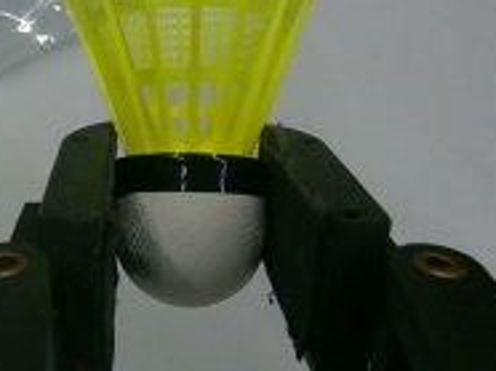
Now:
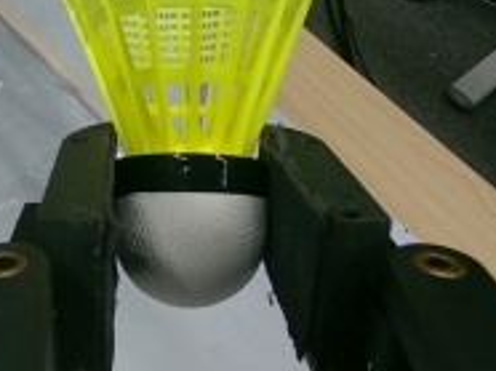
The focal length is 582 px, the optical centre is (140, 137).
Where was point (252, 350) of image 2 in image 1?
[390, 72]
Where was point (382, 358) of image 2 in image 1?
on the gripper
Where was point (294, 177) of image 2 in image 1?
on the gripper
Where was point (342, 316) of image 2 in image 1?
on the gripper
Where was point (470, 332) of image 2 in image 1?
on the gripper
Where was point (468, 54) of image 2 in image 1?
out of view
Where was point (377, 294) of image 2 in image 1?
on the gripper
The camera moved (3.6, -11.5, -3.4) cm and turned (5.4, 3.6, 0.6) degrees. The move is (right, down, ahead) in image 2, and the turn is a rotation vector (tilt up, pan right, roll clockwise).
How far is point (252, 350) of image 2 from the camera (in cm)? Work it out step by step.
Match in image 1: (390, 72)
Lens distortion: small
With the camera's turn undone = (390, 72) rotated by (-5.4, -3.6, -0.6) degrees = (346, 126)
Disparity in y = 126 - 350 = -224 px
Pixels from centre = 126 - 137 = -11 px
Depth = (focal length · move down - pixels from centre · move ahead) / disparity = (582 · (-11.5) - (-11) · (-3.4)) / (-224) = (-6693 - 37.4) / (-224) = -6730.4 / (-224) = 30.0 cm
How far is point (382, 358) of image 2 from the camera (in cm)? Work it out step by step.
Match in image 1: it moves with the camera, so can't triangulate
Depth ≈ 7.0 cm
